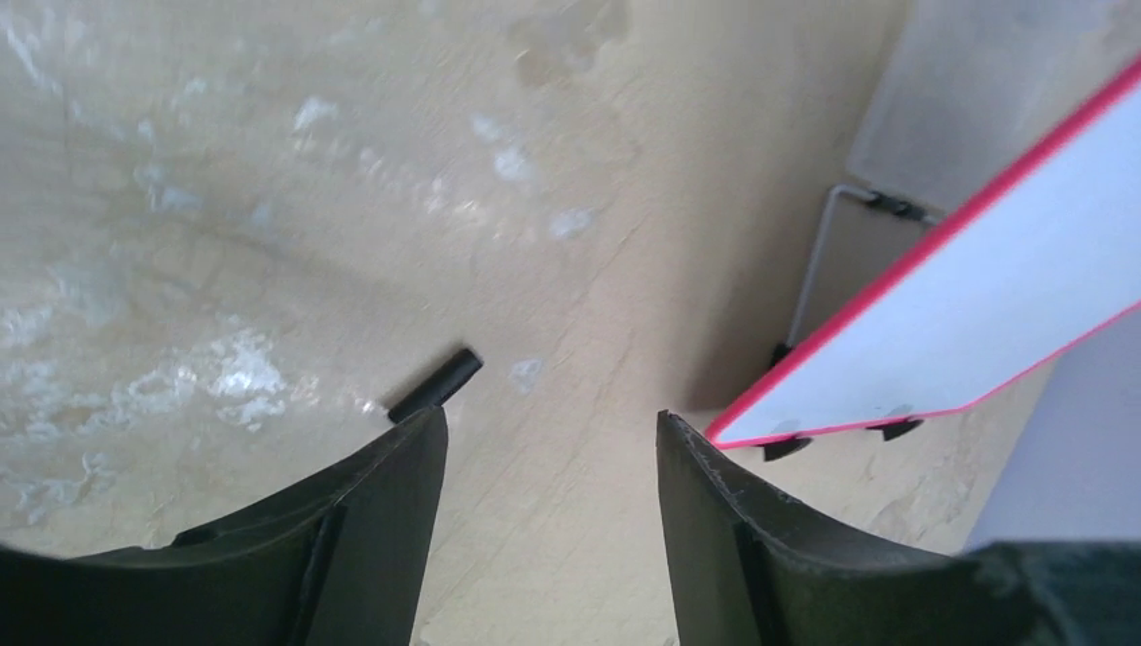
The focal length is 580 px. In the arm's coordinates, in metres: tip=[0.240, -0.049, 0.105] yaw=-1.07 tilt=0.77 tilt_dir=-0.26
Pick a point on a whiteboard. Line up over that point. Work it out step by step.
Whiteboard: at (1020, 276)
Going straight down, the gripper lands at: (416, 325)
Gap right in the image ≈ 0.259 m
Gap up in the image ≈ 0.010 m
Image right, in the arm's axes = (cos(yaw), sin(yaw)) = (cos(-1.07), sin(-1.07)) = (0.480, -0.877)
Image up, in the arm's axes = (-sin(yaw), cos(yaw)) = (0.877, 0.480)
Move = gap right · image right + gap up · image up = 0.259 · (0.480, -0.877) + 0.010 · (0.877, 0.480) = (0.133, -0.222) m
Target = tip + move = (0.240, -0.049) + (0.133, -0.222) = (0.373, -0.271) m
Distance to move = √(0.133² + (-0.222)²) = 0.259 m
Lined up before moving (within 0.02 m)? 0.259 ≥ 0.02, so no
